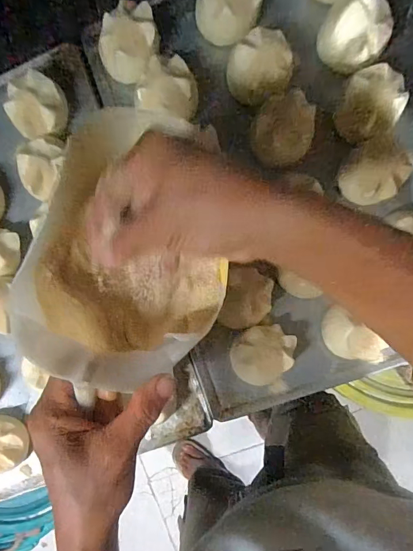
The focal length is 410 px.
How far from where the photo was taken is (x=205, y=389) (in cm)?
45.3

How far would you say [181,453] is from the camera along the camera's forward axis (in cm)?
118.6

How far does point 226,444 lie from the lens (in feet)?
4.014

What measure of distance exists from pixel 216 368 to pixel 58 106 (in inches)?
12.82

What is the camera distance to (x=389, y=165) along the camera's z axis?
1.504 feet

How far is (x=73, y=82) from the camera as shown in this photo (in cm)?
50.0

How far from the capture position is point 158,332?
33.3 cm

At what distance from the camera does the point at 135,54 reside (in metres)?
0.473

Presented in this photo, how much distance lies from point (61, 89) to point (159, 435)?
390 millimetres

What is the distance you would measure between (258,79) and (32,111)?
22.8 cm

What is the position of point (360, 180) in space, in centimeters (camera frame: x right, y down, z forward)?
(14.8, -8.0, 46.9)

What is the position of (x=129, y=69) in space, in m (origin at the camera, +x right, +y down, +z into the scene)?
(-0.084, -0.192, 0.477)

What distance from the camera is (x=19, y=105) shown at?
455 millimetres

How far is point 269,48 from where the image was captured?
0.472 m

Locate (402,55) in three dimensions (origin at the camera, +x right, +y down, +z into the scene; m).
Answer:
(0.196, -0.208, 0.531)
